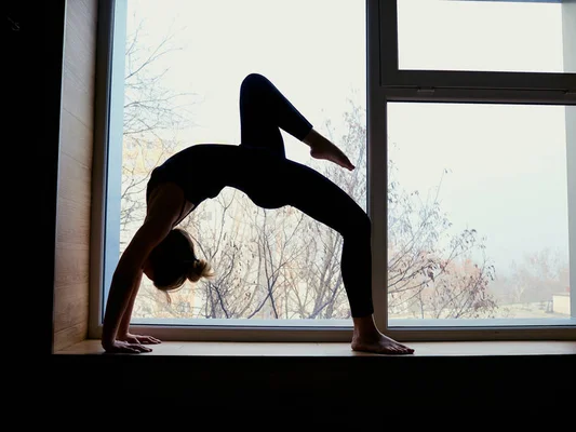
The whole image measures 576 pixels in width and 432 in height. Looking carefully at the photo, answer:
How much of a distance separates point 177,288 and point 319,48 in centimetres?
96

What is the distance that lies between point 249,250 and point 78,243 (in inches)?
21.3

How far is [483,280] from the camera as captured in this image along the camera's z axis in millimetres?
1806

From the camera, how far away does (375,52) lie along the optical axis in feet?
5.97

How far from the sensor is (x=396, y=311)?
5.87 ft

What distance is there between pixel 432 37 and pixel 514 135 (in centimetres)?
45

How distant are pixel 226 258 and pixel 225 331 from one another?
0.24 meters

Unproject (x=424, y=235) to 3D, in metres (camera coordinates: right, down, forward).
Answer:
(0.47, 0.07, 1.80)

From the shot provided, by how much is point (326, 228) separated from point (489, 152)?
64cm

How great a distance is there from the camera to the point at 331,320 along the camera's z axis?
5.88 feet

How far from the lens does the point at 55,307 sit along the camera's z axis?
148cm

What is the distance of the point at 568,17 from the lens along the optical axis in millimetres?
1906

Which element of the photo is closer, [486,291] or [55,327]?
[55,327]

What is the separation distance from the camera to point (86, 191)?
173 centimetres

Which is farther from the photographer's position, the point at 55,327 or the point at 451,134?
the point at 451,134

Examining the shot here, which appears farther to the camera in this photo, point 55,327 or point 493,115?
point 493,115

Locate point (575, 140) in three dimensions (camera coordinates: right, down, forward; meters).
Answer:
(1.04, -0.27, 1.88)

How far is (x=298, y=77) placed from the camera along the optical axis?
1.83 m

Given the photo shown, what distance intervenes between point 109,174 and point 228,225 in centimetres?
44

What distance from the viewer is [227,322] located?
5.82ft

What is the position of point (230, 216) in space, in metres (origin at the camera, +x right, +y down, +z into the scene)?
(-0.19, 0.00, 1.78)
